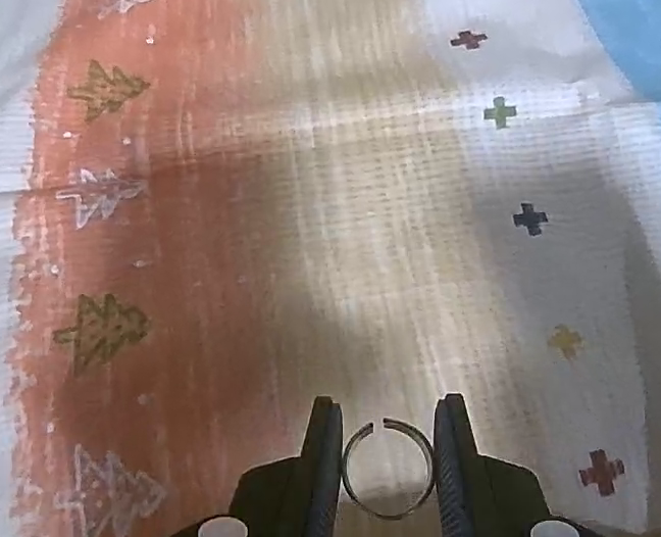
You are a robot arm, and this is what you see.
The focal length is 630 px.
Compared with the spot at (404,296), is the spot at (22,16) closer to the camera?

No

From where this photo was taken, how far away is the spot at (12,421)?

221 mm

Need to know if the spot at (522,399) is further from the camera than the spot at (565,37).

No

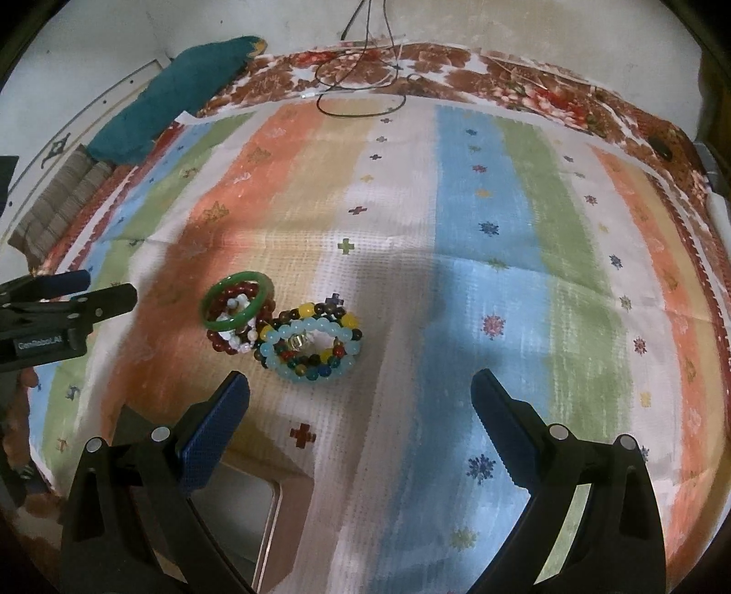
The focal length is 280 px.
Compared with the spot at (444,477), is the spot at (405,339) closer to the camera?

No

From where this photo was taken, how far away is the spot at (462,123)?

387 mm

Need to know if the spot at (221,347) is further from the camera than the spot at (346,472).

Yes

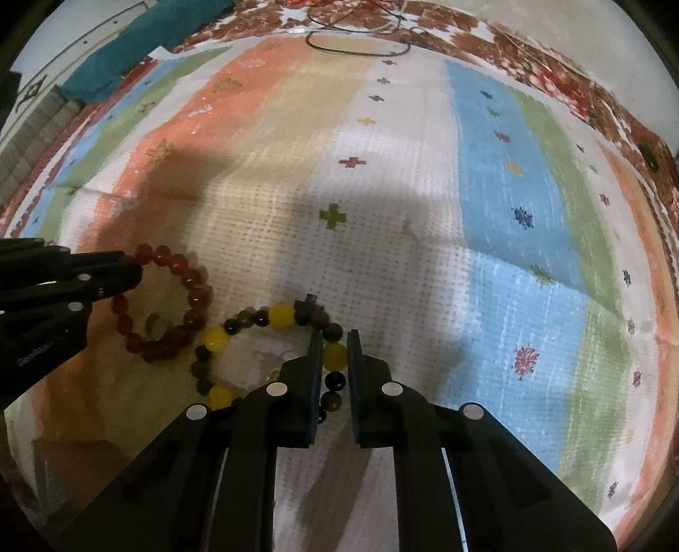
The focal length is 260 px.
Compared with the spot at (311,449), is the spot at (486,478) closer to the camera?

Yes

From where this photo was taken, how far away is the spot at (501,367)?

122 mm

